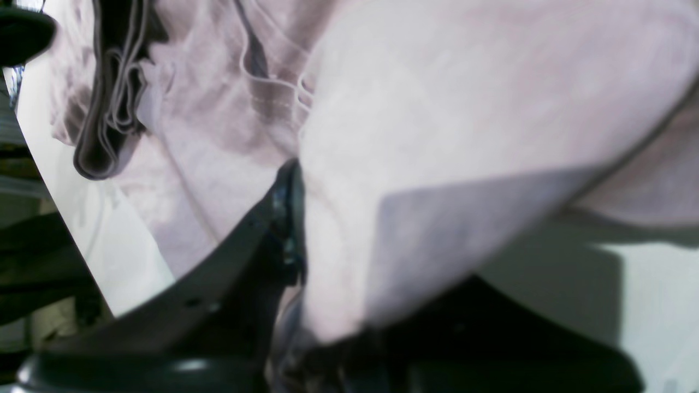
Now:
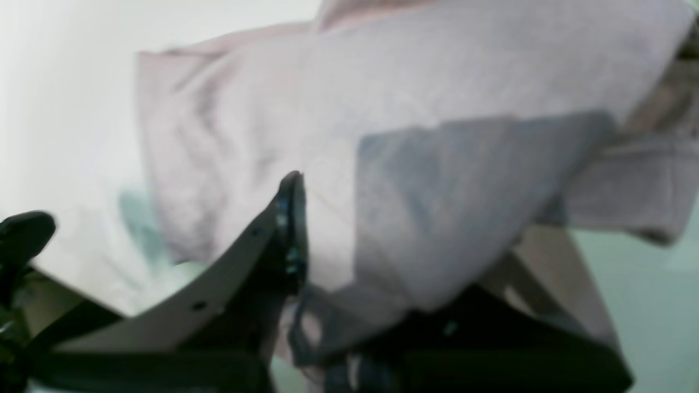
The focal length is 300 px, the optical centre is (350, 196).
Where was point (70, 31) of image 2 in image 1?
out of view
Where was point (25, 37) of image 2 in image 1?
out of view
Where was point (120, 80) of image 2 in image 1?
out of view
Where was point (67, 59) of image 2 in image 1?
out of view
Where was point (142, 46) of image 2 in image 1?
out of view
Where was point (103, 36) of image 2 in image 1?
out of view
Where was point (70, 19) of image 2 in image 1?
out of view
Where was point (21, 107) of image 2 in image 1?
out of view
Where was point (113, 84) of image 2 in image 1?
out of view
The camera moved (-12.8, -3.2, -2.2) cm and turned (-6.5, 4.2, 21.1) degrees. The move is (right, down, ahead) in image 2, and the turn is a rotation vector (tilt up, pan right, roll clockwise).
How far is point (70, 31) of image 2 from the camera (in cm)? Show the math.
In image 1: out of view, so can't triangulate
Depth by eye ≈ 27.1 cm
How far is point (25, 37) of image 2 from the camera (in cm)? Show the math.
In image 1: out of view, so can't triangulate
Depth by eye ≈ 30.7 cm
